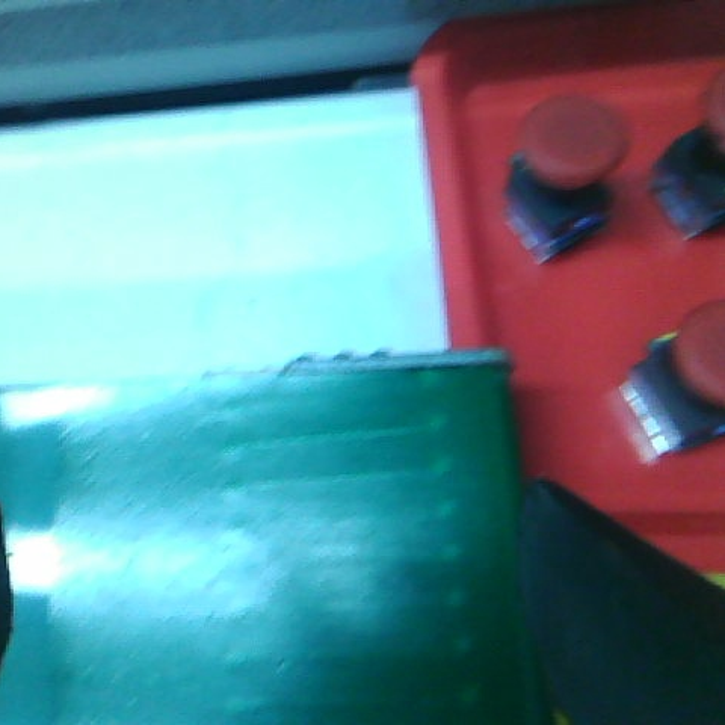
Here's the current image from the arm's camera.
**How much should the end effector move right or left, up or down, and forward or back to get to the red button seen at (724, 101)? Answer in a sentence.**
To bring the fingertips to the red button seen at (724, 101), the gripper must move 6.4 inches to the right, 2.3 inches up and 7.2 inches forward.

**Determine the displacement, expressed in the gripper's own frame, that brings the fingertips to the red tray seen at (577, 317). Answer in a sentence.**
Using the gripper's own axes, the move from the fingertips to the red tray seen at (577, 317) is 5.3 inches to the right, 1.3 inches down and 8.3 inches forward.

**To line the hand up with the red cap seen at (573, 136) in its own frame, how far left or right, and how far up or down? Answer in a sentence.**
Aligning the claw with the red cap seen at (573, 136) in the gripper's own frame takes 4.4 inches to the right and 1.8 inches up.

